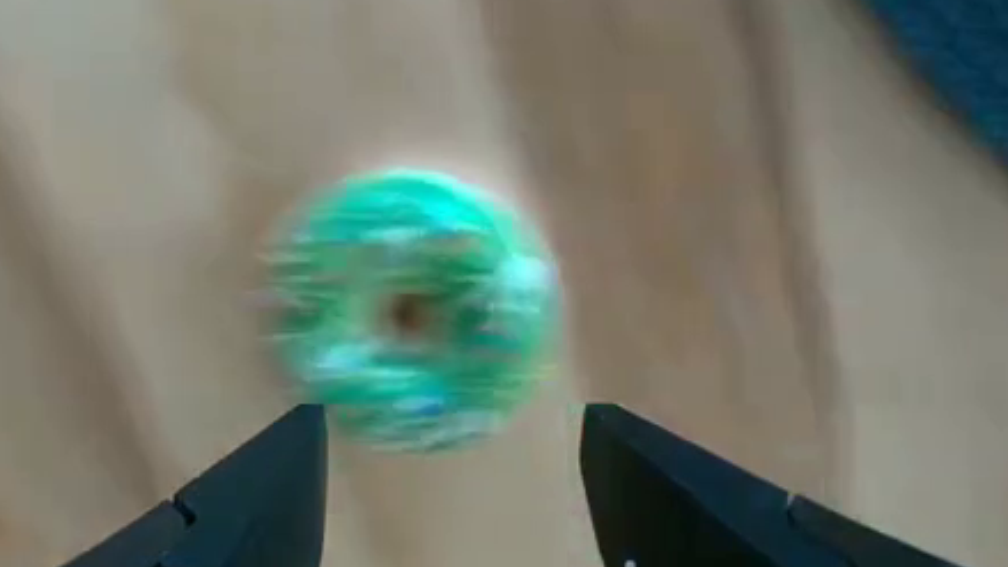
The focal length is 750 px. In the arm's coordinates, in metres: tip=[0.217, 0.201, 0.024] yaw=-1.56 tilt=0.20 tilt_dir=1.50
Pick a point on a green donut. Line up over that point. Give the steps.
Green donut: pixel (412, 338)
Going straight down, the gripper lands at: (486, 344)
Gap right in the picture ~ -0.012 m
Gap up in the picture ~ 0.005 m
Picture right, in the arm's axes = (cos(yaw), sin(yaw)) = (cos(-1.56), sin(-1.56)) = (0.011, -1.000)
Picture up, in the arm's axes = (-sin(yaw), cos(yaw)) = (1.000, 0.011)
Move = gap right * picture right + gap up * picture up = -0.012 * (0.011, -1.000) + 0.005 * (1.000, 0.011) = (0.005, 0.012) m
Goal = tip + move = (0.217, 0.201) + (0.005, 0.012) = (0.222, 0.213) m
Distance to move = sqrt(0.005**2 + 0.012**2) = 0.013 m
Lined up to begin with (within 0.02 m)? 0.013 < 0.02, so yes
